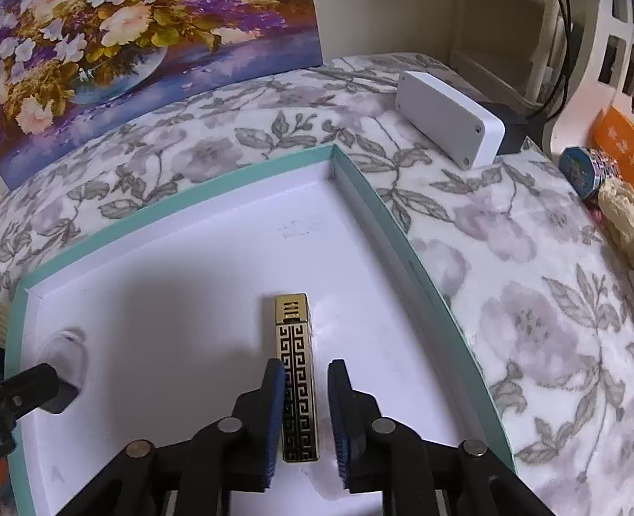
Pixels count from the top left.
Seen from the camera, the teal-rimmed white tray at column 376, row 198 lies at a depth of 17.2cm.
When the surface at column 293, row 493 and the grey-white case at column 449, row 114 are compared by distance to the camera, the closer is the surface at column 293, row 493.
The actual distance between the teal-rimmed white tray at column 376, row 198 and the grey-white case at column 449, row 114 is close to 12.1cm.
The Euclidean distance from the surface at column 293, row 493 to the surface at column 391, row 394 measures 6.9cm.
